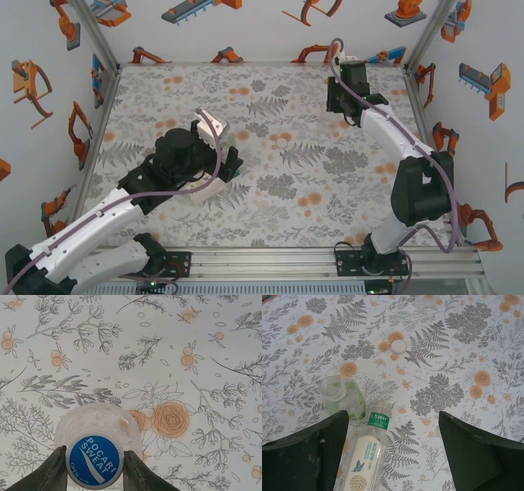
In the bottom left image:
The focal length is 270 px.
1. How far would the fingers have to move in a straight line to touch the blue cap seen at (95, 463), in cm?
approx 2.0 centimetres
